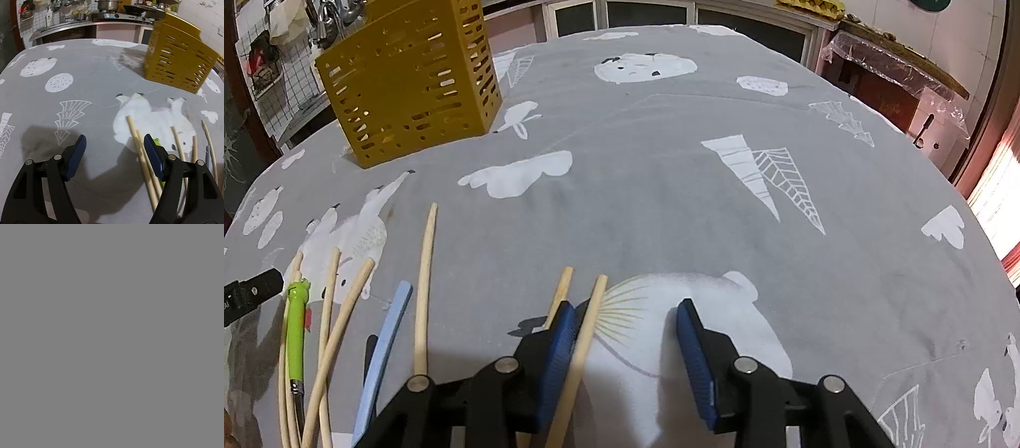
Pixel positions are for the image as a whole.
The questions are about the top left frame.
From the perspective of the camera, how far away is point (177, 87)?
214mm

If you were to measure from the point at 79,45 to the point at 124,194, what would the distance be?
403 millimetres

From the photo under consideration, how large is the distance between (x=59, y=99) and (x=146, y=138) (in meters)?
0.148

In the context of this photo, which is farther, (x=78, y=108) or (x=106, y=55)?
(x=106, y=55)

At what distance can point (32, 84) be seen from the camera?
0.606 ft

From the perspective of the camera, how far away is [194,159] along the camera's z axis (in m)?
0.116

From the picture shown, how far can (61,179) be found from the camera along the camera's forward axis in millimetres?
52

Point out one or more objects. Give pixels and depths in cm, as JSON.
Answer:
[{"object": "yellow slotted utensil holder", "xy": [178, 60], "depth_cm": 16.2}, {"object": "grey patterned tablecloth", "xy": [80, 68], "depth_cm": 22.1}]

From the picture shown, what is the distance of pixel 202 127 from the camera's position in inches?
6.08

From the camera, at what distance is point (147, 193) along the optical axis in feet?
0.316

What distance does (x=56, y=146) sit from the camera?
12.3cm

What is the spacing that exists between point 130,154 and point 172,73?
0.600ft

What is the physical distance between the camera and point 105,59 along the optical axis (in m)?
0.250

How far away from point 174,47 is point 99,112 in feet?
0.586

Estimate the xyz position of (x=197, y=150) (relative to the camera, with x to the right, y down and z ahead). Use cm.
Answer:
(14.0, 6.5, 12.6)

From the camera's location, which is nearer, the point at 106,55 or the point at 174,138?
the point at 174,138

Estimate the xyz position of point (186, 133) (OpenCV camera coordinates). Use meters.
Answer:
(0.127, 0.038, 0.146)

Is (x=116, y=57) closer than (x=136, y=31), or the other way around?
(x=116, y=57)
